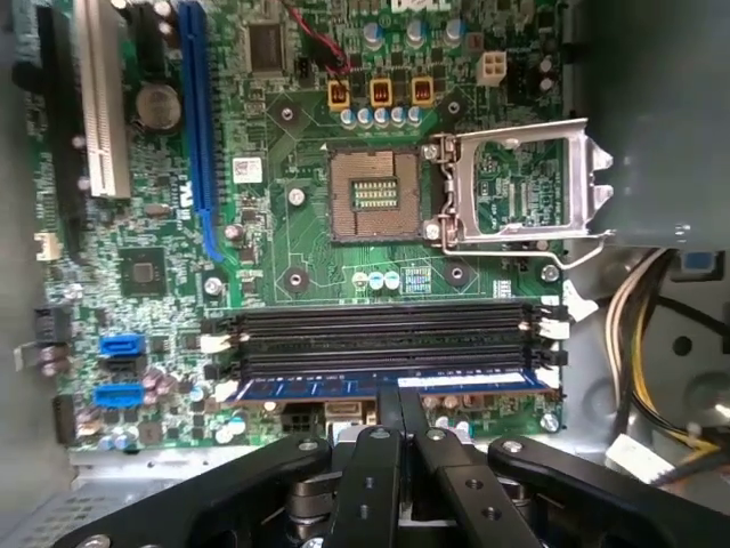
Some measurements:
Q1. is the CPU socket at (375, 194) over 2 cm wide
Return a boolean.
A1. True

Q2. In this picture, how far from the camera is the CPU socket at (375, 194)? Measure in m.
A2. Maybe 0.206 m.

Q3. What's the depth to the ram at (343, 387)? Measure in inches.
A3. The depth is 7.8 in.

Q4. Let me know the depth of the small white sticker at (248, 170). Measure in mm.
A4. I'd estimate 206 mm.

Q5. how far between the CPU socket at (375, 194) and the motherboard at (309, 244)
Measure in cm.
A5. 3.8 cm

